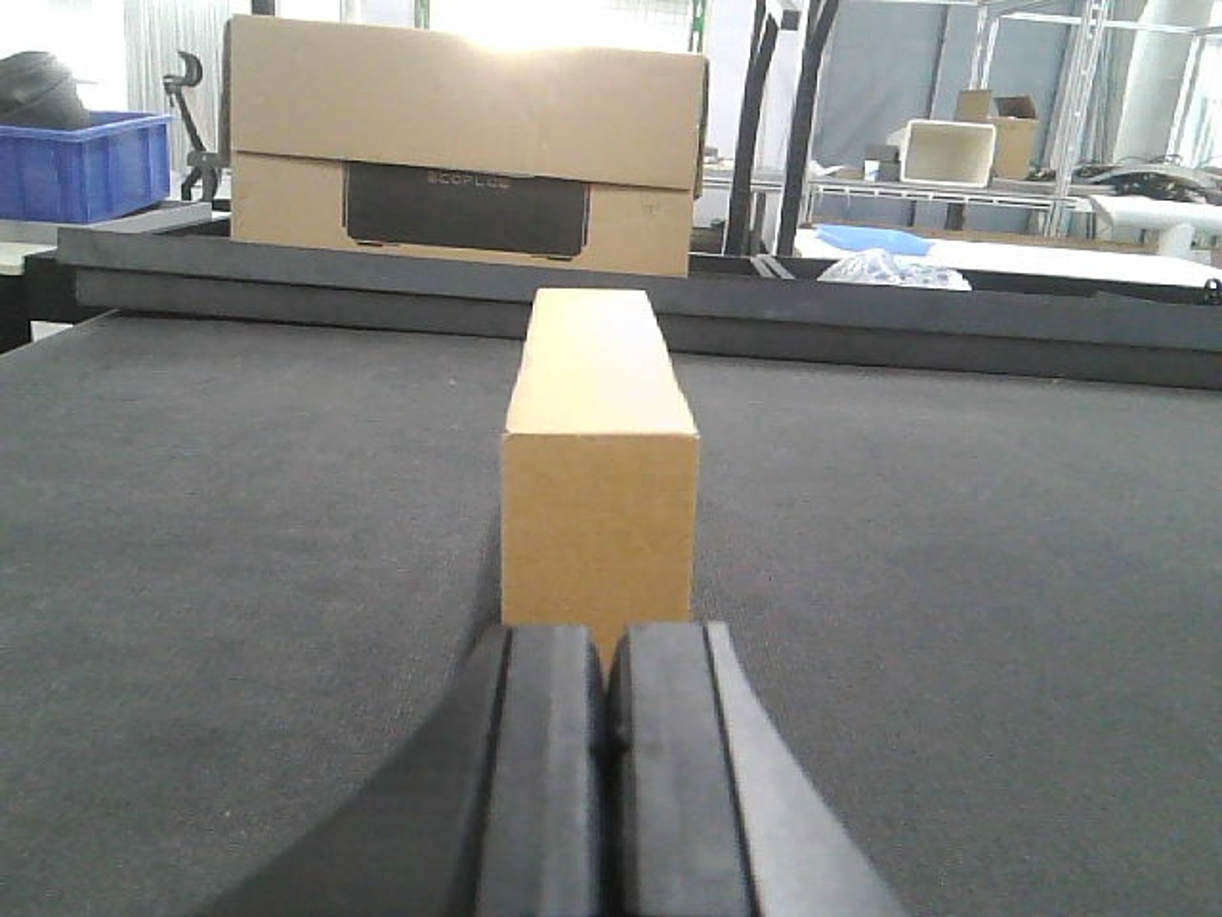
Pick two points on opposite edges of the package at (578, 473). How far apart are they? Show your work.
Actual size ~ 5.5 cm
Endpoints: (500, 470), (697, 480)
Apparent size = sqrt((697 - 500)**2 + (480 - 470)**2) = 197 px
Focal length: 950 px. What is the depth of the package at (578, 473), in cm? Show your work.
Depth = focal length * actual size / apparent size = 950 * 5.5 / 197 = 26.5 cm
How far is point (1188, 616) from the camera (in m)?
0.52
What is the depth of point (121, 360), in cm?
84.0
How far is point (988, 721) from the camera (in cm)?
41.3
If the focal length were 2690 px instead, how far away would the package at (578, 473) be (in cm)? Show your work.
Depth = focal length * actual size / apparent size = 2690 * 5.5 / 197 = 75.1 cm
